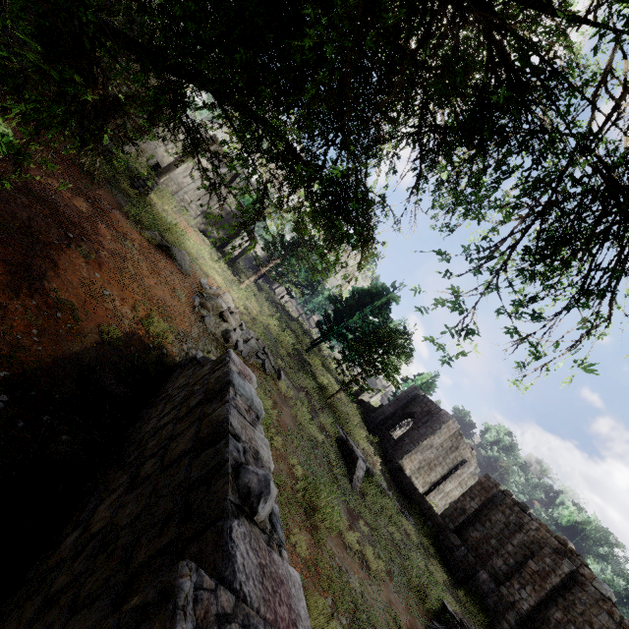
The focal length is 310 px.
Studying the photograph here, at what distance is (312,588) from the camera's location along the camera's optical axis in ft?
23.1

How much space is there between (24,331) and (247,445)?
4.47 metres

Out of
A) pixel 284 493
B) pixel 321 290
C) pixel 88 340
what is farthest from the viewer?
pixel 321 290

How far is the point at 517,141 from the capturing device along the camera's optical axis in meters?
1.71

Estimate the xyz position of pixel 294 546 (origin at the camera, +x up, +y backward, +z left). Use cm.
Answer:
(-564, -763, 49)

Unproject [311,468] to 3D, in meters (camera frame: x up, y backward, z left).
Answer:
(-5.61, -11.46, 0.13)

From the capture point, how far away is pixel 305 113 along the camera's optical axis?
204 cm

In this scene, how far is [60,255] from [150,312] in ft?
7.89

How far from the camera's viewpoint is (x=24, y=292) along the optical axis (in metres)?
5.51

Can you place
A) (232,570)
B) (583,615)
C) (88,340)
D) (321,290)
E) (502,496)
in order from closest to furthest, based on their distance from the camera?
1. (232,570)
2. (88,340)
3. (583,615)
4. (502,496)
5. (321,290)

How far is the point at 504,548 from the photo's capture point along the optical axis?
17.7 metres

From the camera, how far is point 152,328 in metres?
8.18

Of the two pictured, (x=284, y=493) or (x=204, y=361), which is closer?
(x=204, y=361)

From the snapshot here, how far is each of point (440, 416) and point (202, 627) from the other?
28.5 metres

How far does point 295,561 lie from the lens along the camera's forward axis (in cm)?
725

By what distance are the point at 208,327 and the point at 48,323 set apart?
636 centimetres

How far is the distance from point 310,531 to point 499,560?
1551 centimetres

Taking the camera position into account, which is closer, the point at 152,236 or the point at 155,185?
the point at 152,236

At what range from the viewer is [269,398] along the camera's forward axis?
12422 mm

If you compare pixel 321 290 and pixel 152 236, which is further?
pixel 321 290

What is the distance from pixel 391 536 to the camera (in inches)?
561

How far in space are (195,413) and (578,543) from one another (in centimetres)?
6498

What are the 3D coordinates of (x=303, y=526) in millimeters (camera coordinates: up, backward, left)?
(-5840, -8672, 312)
